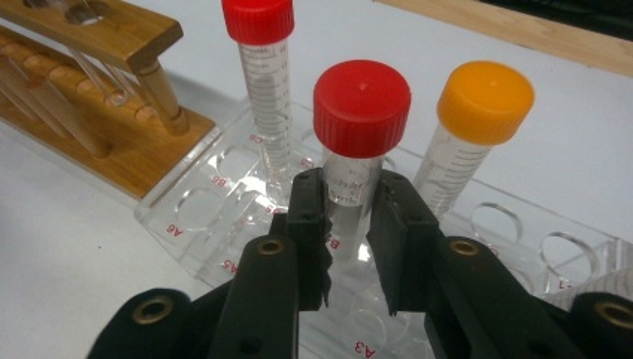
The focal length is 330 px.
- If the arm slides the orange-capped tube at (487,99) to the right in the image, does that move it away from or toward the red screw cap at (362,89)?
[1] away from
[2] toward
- [1]
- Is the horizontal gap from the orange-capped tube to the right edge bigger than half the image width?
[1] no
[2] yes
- [1]
